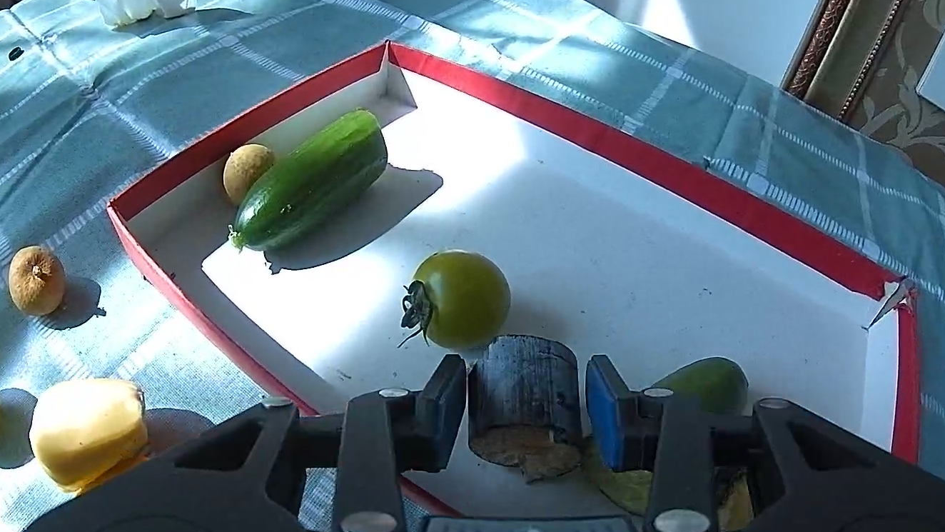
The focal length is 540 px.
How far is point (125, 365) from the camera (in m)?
0.15
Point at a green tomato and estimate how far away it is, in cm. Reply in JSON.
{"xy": [457, 300], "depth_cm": 17.1}
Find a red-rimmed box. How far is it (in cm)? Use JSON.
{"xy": [632, 256], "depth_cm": 24.0}
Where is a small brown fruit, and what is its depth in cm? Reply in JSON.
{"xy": [247, 162], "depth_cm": 20.3}
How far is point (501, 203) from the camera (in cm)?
25.0
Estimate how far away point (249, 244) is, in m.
0.19
